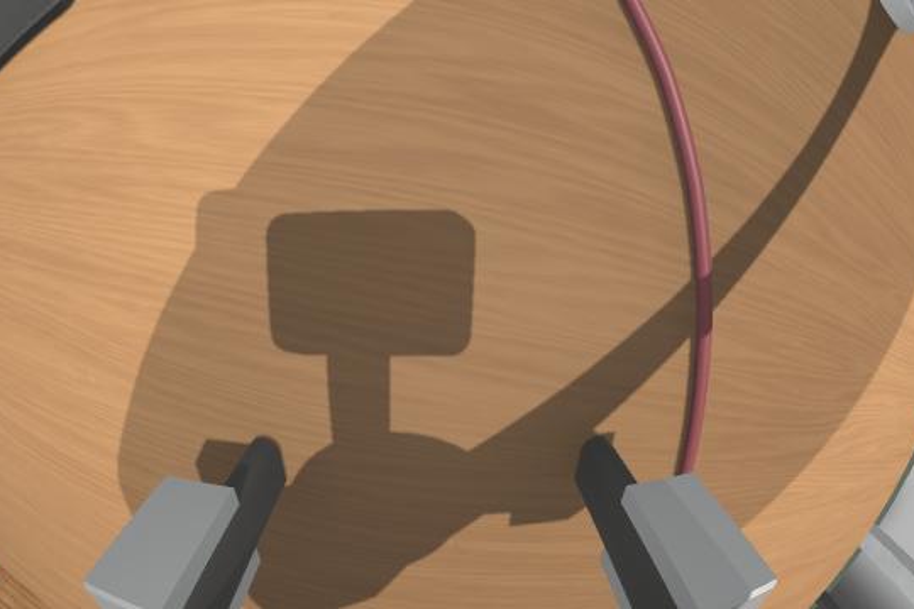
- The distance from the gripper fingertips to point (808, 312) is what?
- 0.145 m
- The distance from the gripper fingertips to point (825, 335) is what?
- 0.161 m
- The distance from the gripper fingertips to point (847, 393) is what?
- 0.199 m
